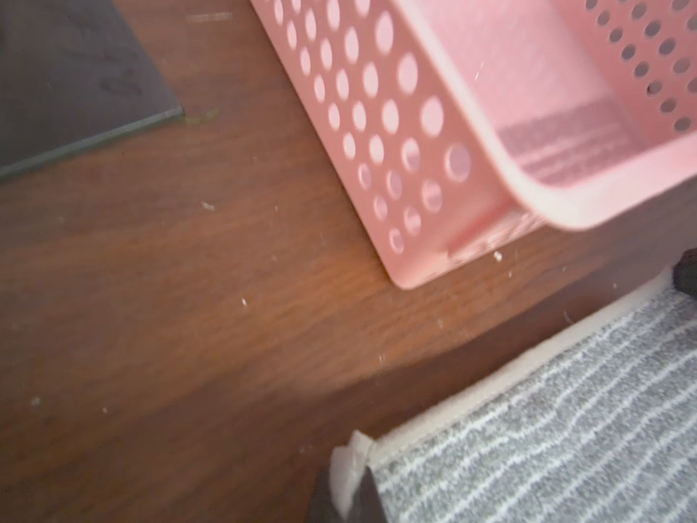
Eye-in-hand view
Does the spot at (348, 422) lie beyond 60 mm of the camera?
Options: Yes | No

Yes

How far is the dishcloth at (585, 450) from me, looking through this camera?
Options: 131 mm | 74 mm

131 mm

Looking at this photo, what's the depth of the pink basket at (534, 195)?
Options: 263 mm | 142 mm | 77 mm | 41 mm

77 mm

